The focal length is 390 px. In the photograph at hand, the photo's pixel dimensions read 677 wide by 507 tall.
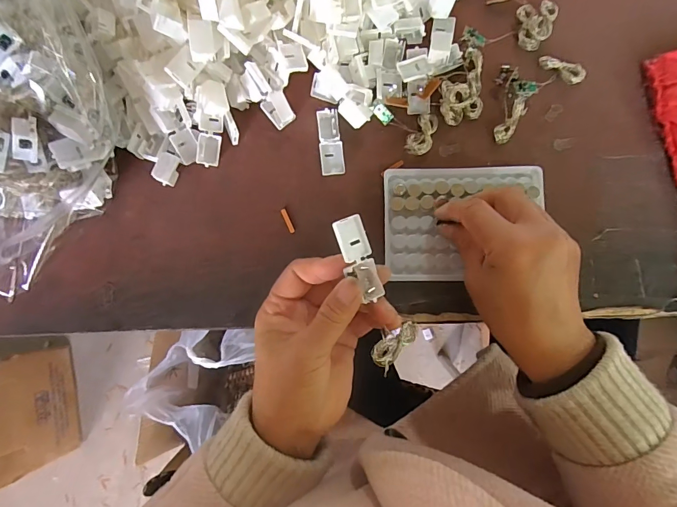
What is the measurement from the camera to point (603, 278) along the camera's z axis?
0.314 m

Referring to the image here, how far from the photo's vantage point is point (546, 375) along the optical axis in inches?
10.05

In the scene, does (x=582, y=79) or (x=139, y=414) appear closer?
(x=582, y=79)

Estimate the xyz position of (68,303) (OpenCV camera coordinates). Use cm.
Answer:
(-23.5, 4.3, 34.0)

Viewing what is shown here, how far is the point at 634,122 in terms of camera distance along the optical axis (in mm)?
330

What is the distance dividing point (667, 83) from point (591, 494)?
0.322 meters

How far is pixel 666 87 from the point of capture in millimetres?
322

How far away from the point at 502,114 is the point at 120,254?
355 millimetres

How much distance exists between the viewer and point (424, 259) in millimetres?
322

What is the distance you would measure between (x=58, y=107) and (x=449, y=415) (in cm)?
40.6

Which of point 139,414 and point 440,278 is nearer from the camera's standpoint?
point 440,278

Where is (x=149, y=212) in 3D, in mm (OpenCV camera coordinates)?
(-167, -36, 346)

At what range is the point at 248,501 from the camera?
253 mm

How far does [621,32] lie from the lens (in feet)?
1.107

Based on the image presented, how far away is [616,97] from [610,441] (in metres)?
0.275

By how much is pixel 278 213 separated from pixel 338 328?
0.136 m

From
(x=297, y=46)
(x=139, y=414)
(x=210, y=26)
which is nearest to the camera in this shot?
(x=210, y=26)

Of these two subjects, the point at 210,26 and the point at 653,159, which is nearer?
the point at 210,26

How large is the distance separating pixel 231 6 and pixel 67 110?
0.139 meters

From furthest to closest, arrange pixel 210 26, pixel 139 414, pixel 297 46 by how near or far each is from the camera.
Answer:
pixel 139 414, pixel 297 46, pixel 210 26

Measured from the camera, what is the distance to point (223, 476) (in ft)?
0.841

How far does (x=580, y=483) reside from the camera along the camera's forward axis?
259mm

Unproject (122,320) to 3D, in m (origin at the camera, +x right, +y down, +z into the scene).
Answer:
(-0.185, 0.057, 0.334)
